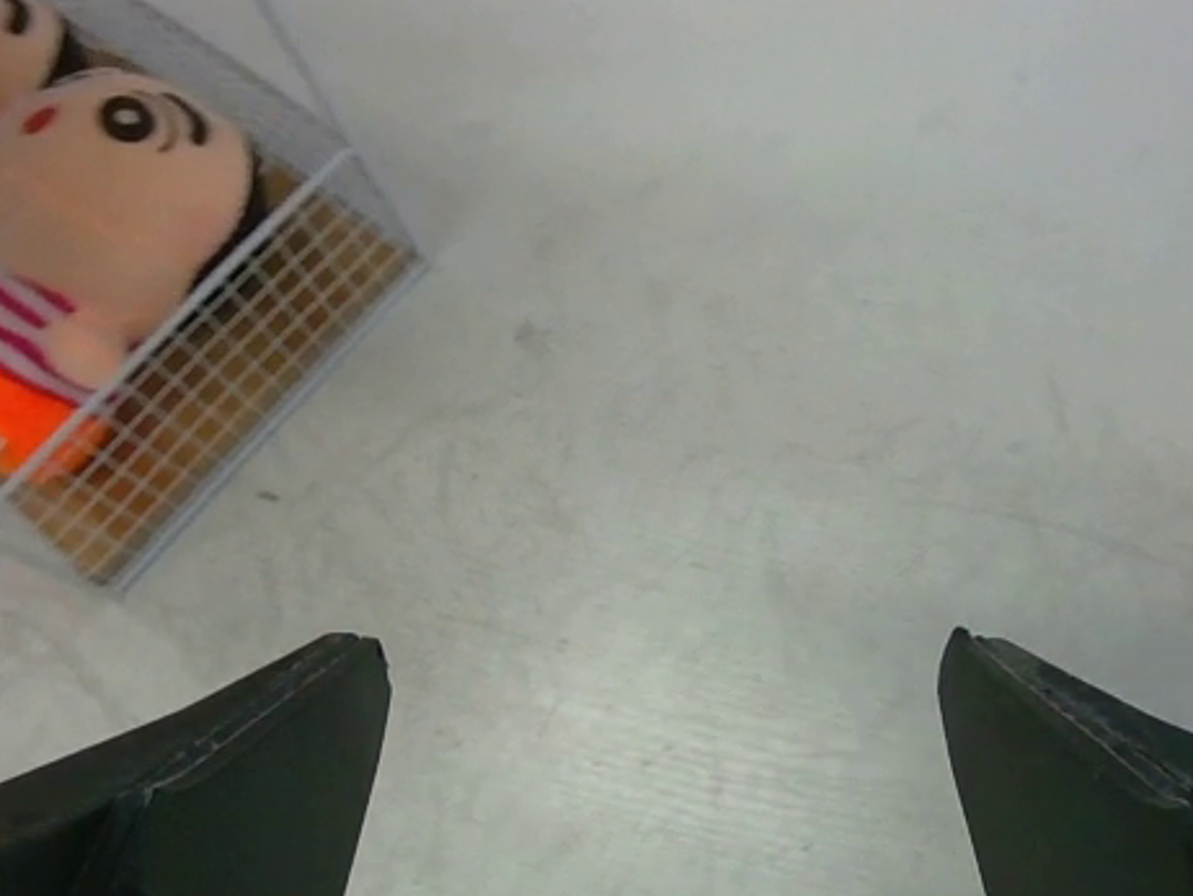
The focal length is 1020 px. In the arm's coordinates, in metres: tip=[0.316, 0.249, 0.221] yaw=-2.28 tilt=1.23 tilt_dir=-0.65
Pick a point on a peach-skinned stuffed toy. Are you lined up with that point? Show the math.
Peach-skinned stuffed toy: pixel (109, 194)
Spot straight below the gripper: (772, 789)
Gap right in the image ≈ -0.226 m
Gap up in the image ≈ 0.205 m
Image right, in the arm's axes = (cos(yaw), sin(yaw)) = (cos(-2.28), sin(-2.28)) = (-0.651, -0.759)
Image up, in the arm's axes = (-sin(yaw), cos(yaw)) = (0.759, -0.651)
Move = gap right × image right + gap up × image up = -0.226 × (-0.651, -0.759) + 0.205 × (0.759, -0.651) = (0.303, 0.038) m
Goal = tip + move = (0.316, 0.249) + (0.303, 0.038) = (0.619, 0.287) m
Length of the move = √(0.303² + 0.038²) = 0.305 m
Lined up (within 0.02 m)? 0.305 ≥ 0.02, so no
